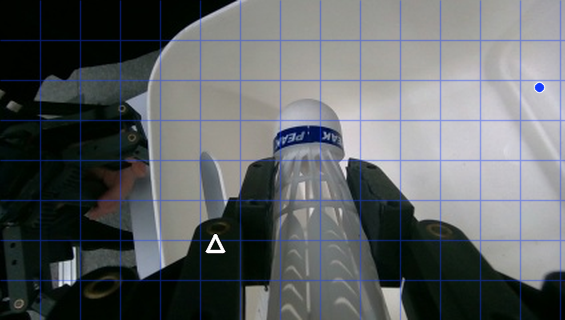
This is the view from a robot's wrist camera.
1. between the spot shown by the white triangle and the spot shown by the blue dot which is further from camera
The spot shown by the blue dot is the more distant one.
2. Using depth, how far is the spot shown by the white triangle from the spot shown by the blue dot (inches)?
Somewhere around 10.8 in.
